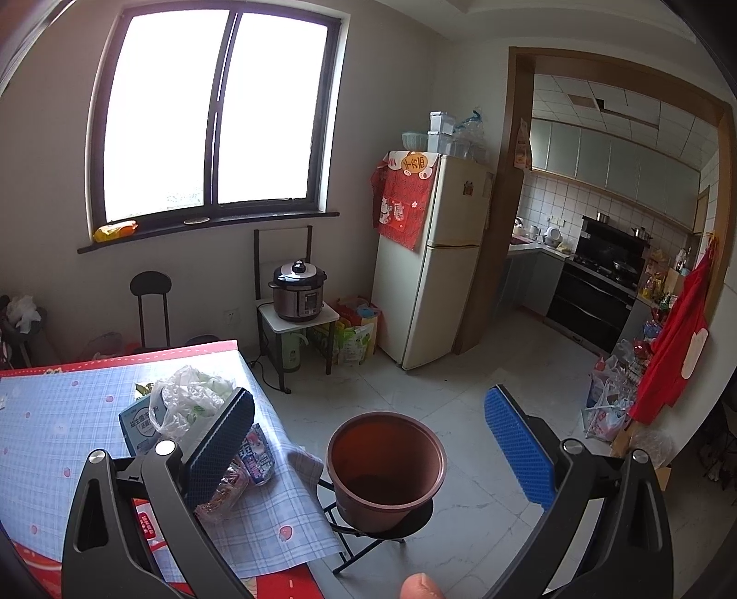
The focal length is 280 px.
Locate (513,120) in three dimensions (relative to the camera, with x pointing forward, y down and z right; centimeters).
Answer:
(132.1, -117.1, 92.1)

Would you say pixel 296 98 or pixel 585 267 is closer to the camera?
pixel 296 98

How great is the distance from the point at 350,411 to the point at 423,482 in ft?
3.140

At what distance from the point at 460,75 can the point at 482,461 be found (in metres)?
2.516

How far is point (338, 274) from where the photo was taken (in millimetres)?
1954

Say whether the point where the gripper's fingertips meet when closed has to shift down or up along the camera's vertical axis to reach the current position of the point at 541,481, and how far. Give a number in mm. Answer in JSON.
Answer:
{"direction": "down", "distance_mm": 19}

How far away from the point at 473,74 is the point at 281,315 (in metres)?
2.071

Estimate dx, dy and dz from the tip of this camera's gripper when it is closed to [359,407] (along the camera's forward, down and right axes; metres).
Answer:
(1.422, 0.539, -0.040)

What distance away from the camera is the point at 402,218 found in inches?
62.88

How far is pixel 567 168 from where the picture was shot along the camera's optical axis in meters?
2.302

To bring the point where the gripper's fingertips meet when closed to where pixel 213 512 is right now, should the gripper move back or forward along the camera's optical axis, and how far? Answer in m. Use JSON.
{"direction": "forward", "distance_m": 0.165}

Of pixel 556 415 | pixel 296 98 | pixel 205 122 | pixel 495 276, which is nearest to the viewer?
pixel 205 122

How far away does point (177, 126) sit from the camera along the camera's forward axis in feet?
3.384

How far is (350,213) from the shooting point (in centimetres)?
178.7

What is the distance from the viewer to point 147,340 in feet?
4.214

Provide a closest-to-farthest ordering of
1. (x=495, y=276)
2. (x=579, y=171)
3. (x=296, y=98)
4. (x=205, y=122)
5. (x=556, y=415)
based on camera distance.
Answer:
1. (x=205, y=122)
2. (x=296, y=98)
3. (x=556, y=415)
4. (x=495, y=276)
5. (x=579, y=171)

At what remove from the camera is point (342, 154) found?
61.75 inches

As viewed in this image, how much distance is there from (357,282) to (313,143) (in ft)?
3.404

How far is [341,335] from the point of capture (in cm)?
175.6

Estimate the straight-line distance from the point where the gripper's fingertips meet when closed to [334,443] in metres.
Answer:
0.506

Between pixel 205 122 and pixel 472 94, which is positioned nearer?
pixel 205 122

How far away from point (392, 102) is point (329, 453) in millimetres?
2004

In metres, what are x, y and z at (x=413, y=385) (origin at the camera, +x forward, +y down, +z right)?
(1.765, 0.507, 0.300)

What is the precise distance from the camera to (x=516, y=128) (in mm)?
1365

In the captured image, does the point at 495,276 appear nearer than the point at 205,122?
No

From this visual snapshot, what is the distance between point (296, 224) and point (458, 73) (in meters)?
1.650

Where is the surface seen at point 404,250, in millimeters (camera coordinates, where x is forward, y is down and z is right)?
(1650, -333, 224)
